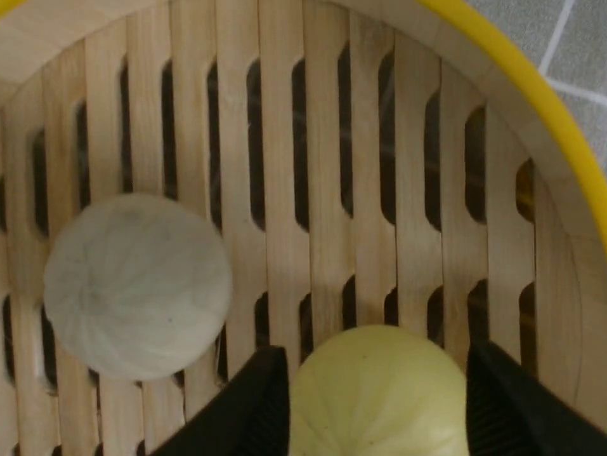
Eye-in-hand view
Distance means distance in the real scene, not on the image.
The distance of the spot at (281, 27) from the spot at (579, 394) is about 0.146 m.
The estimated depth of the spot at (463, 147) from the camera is 0.180 m.
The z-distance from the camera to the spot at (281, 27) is 0.183 m.
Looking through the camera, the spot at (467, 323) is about 0.180 m away.
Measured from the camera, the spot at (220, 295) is 0.183 m away.
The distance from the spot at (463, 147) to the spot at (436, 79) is 0.023 m.
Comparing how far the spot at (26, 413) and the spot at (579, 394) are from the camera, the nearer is the spot at (579, 394).
